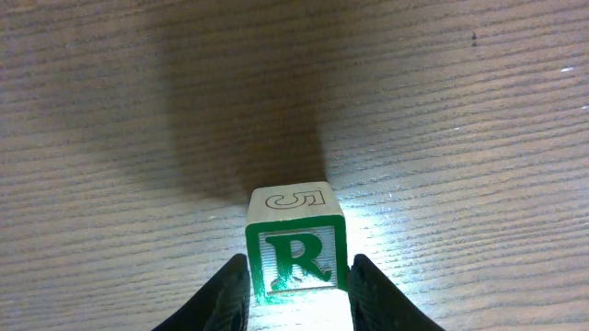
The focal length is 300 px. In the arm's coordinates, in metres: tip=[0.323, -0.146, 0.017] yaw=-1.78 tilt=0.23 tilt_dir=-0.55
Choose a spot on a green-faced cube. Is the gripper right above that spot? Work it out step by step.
Green-faced cube: pixel (295, 230)
Where the gripper would land: (293, 271)
Offset right in the picture ≈ 0.000 m
Offset up in the picture ≈ 0.016 m
Picture right, in the arm's axes = (cos(yaw), sin(yaw)) = (cos(-1.78), sin(-1.78)) = (-0.208, -0.978)
Picture up, in the arm's axes = (-sin(yaw), cos(yaw)) = (0.978, -0.208)
Move = offset right × picture right + offset up × picture up = 0.000 × (-0.208, -0.978) + 0.016 × (0.978, -0.208) = (0.016, -0.003) m
Target = tip + move = (0.323, -0.146) + (0.016, -0.003) = (0.339, -0.149) m
Distance to move = √(0.016² + (-0.003)²) = 0.016 m
Lined up (within 0.02 m)? 0.016 < 0.02, so yes
